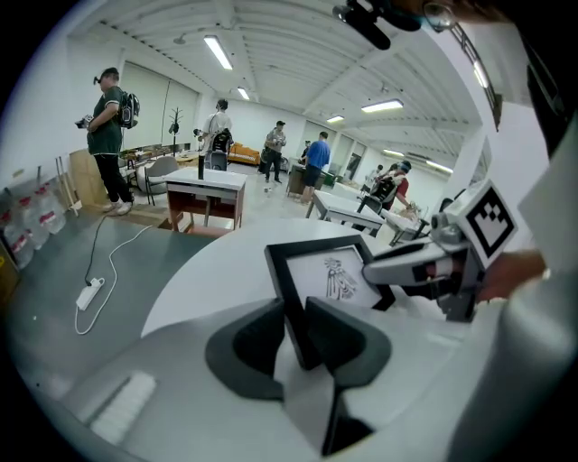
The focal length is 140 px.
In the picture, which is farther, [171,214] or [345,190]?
[345,190]

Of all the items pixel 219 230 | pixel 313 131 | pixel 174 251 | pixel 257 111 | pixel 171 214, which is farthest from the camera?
pixel 313 131

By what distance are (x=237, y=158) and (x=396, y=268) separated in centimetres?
619.0

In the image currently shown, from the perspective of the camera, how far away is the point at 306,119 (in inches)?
188.45

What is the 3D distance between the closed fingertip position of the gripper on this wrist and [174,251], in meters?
1.14

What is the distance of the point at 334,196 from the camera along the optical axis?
4.714 ft

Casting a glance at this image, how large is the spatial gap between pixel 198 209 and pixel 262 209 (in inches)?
53.56

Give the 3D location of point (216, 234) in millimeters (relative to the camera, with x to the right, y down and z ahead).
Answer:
(-838, 41, 1368)

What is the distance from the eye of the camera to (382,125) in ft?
9.73

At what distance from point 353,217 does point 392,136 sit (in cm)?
498.3

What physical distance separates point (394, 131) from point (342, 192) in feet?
9.06

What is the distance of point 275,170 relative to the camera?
3922 mm

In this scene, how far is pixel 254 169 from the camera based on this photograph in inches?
195.82

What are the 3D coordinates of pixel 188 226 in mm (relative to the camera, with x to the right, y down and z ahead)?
(-1136, -37, 1264)

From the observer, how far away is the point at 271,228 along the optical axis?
0.801 feet

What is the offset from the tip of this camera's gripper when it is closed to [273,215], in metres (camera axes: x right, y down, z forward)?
(-0.359, -0.321, 2.254)

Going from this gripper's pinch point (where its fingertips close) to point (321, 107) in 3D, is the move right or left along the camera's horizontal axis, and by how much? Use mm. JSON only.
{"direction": "right", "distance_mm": 965}

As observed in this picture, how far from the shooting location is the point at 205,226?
1.12 m

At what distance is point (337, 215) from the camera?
112.8 cm

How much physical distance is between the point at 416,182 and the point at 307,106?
17.163 ft

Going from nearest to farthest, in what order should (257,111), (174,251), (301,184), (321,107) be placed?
(174,251)
(301,184)
(321,107)
(257,111)

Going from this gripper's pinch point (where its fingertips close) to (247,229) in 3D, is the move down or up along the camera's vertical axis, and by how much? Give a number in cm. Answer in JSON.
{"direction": "up", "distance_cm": 5.5}

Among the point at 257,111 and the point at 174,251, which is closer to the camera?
the point at 174,251

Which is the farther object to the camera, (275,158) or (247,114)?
(247,114)

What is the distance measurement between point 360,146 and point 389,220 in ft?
18.83

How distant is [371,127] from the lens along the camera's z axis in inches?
143.41

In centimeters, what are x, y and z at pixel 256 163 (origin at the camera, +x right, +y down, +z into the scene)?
(-153.0, -282.2, 531.1)
